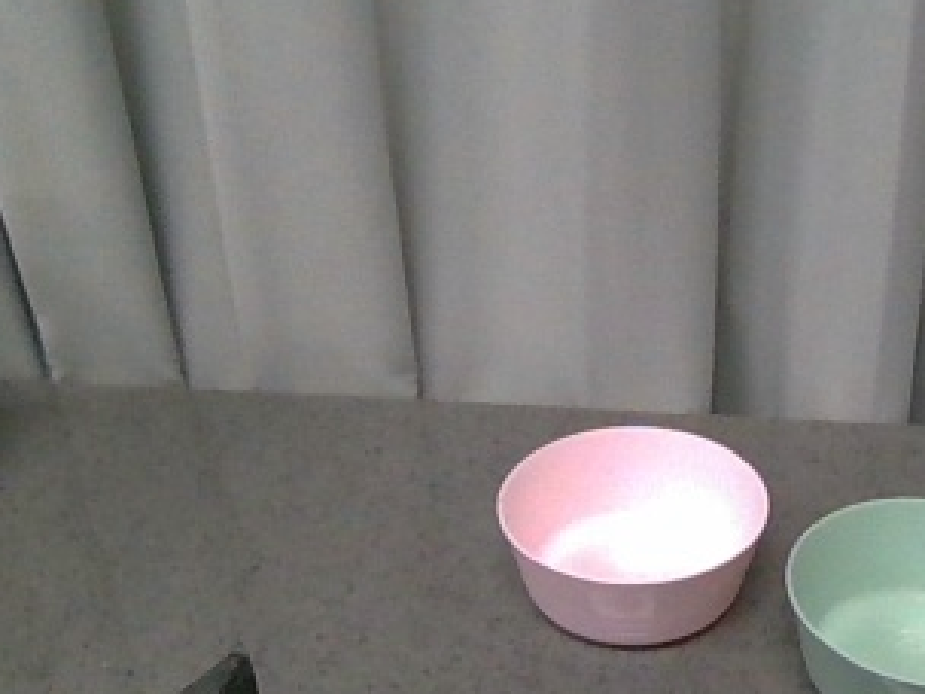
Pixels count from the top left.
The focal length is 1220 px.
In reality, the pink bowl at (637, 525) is 11 cm wide.
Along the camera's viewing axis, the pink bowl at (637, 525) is 59 cm out.
